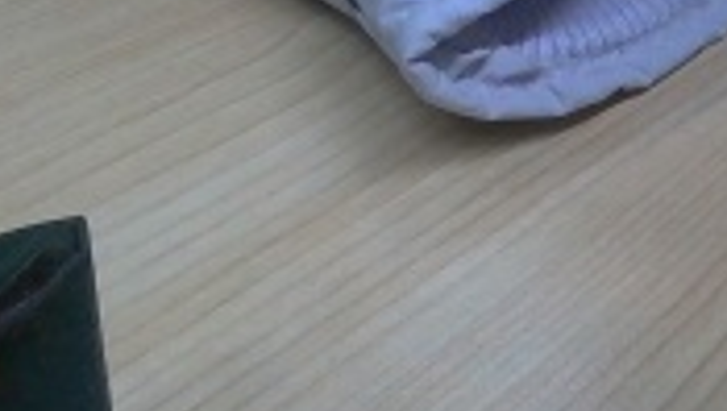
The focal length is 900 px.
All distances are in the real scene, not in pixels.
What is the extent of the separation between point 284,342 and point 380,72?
0.234ft

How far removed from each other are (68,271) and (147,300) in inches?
3.08

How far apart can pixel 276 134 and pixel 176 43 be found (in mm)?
42

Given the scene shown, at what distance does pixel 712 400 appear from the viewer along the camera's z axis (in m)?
0.13

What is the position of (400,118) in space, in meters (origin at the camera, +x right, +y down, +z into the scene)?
(0.008, -0.018, 0.185)

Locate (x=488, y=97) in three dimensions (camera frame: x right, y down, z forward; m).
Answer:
(0.023, -0.020, 0.166)

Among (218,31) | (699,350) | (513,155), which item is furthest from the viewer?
(218,31)

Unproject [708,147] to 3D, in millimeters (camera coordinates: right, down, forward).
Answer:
(67, -11, 169)

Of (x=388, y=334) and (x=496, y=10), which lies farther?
(x=496, y=10)

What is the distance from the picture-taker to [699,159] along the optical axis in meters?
0.17

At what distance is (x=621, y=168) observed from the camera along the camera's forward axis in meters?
0.17

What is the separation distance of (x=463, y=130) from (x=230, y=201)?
0.155 feet

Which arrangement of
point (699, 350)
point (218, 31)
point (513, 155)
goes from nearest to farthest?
point (699, 350) < point (513, 155) < point (218, 31)

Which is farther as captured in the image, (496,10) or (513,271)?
(496,10)

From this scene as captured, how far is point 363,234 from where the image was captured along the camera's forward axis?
164mm

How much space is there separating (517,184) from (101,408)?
0.10m

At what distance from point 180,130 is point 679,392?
111 mm

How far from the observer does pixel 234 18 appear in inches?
8.51

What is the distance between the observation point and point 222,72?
0.663 feet

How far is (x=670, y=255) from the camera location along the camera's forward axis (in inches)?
5.98

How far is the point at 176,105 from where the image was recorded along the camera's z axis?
7.70 inches

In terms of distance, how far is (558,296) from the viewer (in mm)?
149

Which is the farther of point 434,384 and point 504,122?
point 504,122
